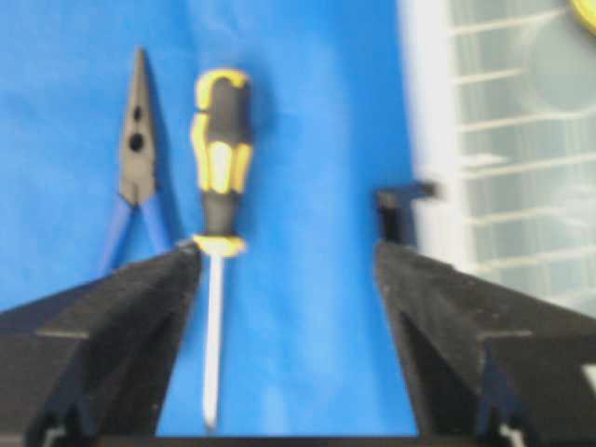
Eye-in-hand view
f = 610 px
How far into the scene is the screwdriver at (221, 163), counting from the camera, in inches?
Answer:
11.0 inches
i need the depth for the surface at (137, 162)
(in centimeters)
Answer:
29.8 centimeters
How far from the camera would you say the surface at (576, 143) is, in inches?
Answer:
12.1 inches
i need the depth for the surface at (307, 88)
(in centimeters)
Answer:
30.3 centimeters
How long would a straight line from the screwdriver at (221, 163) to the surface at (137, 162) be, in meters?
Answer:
0.048 meters
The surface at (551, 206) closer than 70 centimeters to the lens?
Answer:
yes
